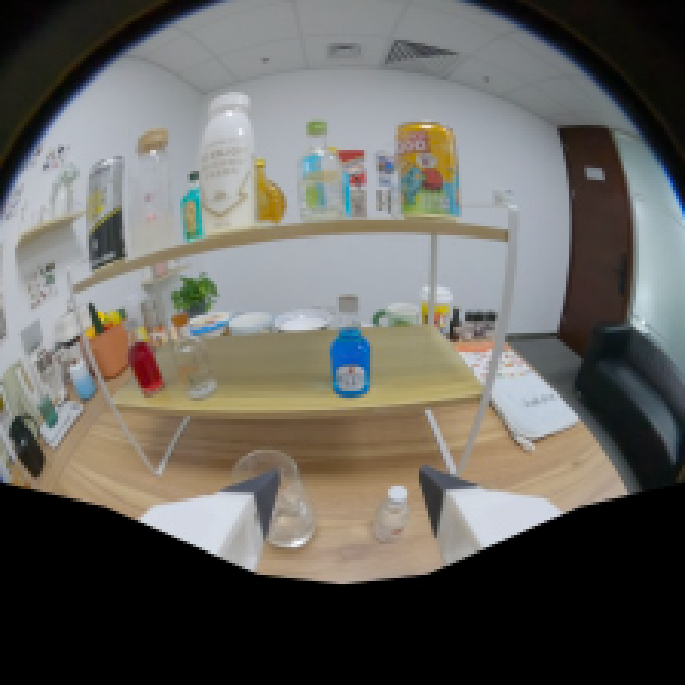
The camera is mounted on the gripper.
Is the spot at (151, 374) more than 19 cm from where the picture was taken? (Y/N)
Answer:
Y
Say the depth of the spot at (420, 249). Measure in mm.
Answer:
The spot at (420, 249) is at a depth of 1938 mm.
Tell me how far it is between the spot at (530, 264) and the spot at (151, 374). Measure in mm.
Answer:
The distance separating the spot at (530, 264) and the spot at (151, 374) is roughly 2757 mm.
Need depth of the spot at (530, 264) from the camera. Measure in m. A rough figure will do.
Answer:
In this image, the depth of the spot at (530, 264) is roughly 1.98 m.
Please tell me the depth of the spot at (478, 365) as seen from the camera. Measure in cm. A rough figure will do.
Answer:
The range from the camera to the spot at (478, 365) is 60 cm.
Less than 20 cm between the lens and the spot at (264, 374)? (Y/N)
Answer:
N
